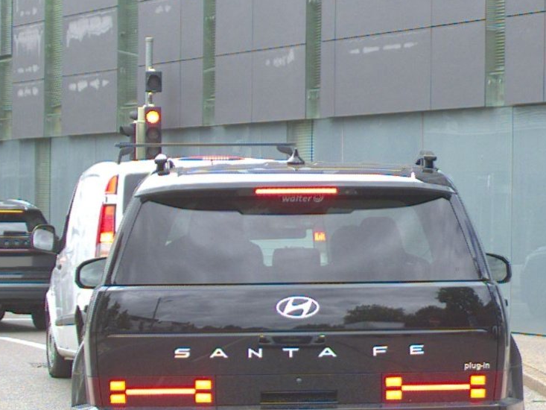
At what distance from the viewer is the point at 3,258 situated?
31.5 m

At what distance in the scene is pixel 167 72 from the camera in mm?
41300

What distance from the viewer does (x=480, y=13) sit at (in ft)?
105

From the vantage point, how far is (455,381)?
9800 millimetres

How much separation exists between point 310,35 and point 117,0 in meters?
8.56

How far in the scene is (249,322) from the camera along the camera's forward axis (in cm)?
980

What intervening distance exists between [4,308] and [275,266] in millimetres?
21300

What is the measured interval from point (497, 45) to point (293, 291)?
2217 cm

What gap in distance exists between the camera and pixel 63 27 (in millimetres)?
47736

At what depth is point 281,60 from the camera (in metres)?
38.1

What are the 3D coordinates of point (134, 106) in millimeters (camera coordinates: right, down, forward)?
(-2378, -1679, 44224)

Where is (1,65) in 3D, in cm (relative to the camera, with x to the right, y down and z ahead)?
(-541, -276, 5164)

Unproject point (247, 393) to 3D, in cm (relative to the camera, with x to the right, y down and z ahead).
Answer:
(-10, 71, 974)

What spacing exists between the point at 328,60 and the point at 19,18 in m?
15.3

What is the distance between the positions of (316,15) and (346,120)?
1.71m

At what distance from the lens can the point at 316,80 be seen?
36983mm

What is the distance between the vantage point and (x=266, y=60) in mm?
38596

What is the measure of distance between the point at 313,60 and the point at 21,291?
7115mm
